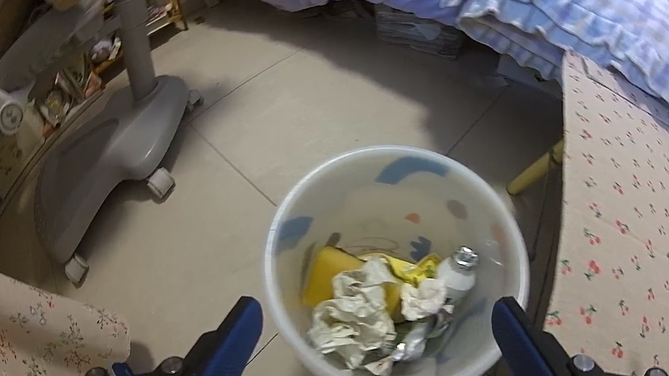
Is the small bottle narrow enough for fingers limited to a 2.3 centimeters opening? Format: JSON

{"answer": false}

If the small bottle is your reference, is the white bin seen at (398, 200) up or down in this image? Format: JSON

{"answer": "up"}

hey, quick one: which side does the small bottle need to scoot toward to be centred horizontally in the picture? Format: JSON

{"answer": "left"}

